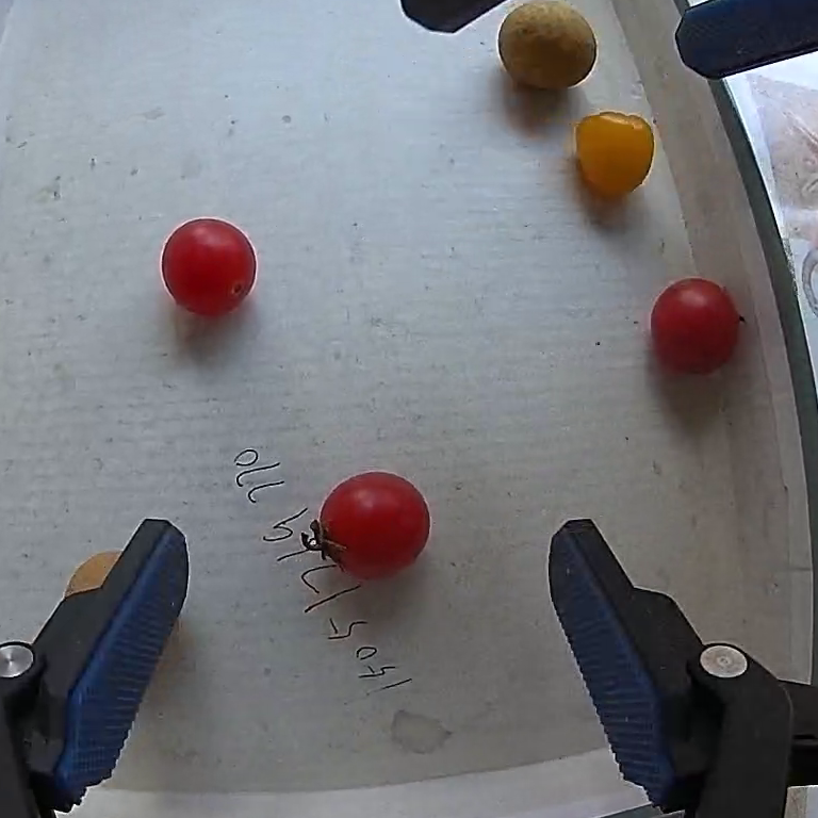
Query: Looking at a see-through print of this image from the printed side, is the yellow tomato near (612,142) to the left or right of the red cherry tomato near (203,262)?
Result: Right.
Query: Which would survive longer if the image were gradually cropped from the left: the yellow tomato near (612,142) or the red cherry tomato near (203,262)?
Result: The yellow tomato.
